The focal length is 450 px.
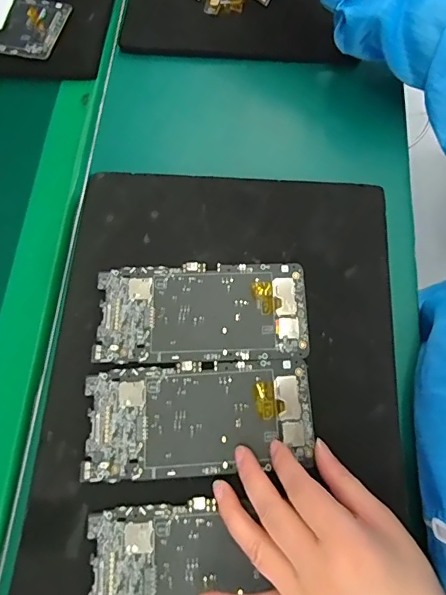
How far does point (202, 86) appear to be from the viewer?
0.443 m

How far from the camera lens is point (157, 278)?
0.347 meters

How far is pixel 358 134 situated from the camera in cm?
41.6

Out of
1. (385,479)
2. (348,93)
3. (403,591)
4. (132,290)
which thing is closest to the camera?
(403,591)

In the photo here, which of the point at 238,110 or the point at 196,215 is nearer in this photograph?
the point at 196,215

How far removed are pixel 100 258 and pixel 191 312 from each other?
85 millimetres

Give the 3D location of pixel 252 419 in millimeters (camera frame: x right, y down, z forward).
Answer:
(21, 83, 320)

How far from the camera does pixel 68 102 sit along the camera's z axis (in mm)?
420

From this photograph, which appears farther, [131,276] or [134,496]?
[131,276]

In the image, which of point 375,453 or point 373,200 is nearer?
point 375,453

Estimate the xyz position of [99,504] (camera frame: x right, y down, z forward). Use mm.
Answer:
(-80, 134, 310)

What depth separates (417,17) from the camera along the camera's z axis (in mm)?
333

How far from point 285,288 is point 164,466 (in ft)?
0.491

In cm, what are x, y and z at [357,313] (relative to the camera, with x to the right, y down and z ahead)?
(10.4, 1.1, 34.1)

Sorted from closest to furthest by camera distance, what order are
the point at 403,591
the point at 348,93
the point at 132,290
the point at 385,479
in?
the point at 403,591
the point at 385,479
the point at 132,290
the point at 348,93

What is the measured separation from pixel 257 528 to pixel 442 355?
156 millimetres

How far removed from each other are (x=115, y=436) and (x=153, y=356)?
5.8cm

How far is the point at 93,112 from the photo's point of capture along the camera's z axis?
0.421 meters

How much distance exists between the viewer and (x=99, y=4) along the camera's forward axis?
0.437 meters

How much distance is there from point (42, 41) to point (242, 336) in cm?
34.8

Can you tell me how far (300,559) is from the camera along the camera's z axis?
25.7 cm

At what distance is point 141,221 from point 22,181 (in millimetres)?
149

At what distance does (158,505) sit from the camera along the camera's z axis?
12.17 inches
